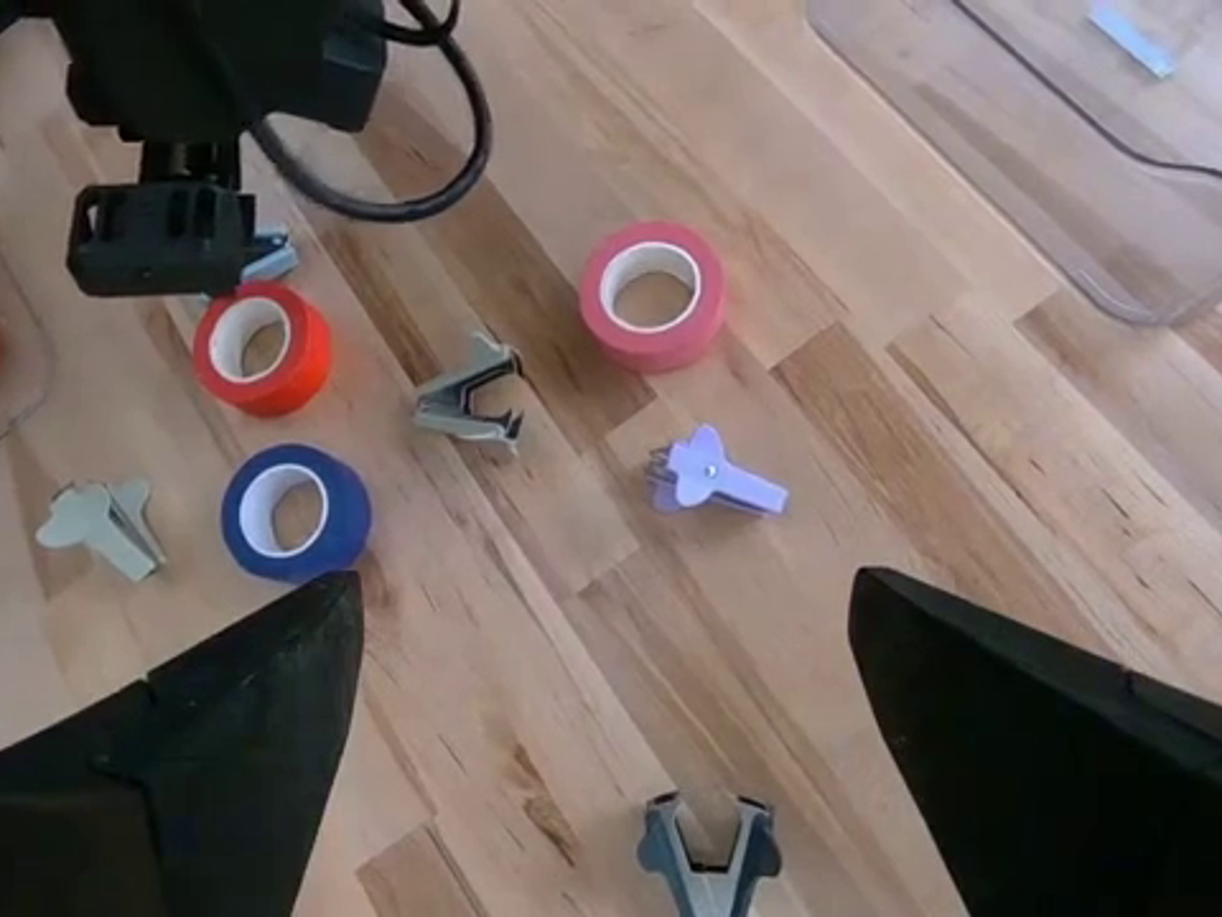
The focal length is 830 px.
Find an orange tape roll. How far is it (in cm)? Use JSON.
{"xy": [268, 393], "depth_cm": 38.5}
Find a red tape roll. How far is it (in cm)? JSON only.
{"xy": [655, 245], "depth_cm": 36.3}
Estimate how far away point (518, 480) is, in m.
0.373
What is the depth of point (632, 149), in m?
0.404
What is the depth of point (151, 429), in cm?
42.1
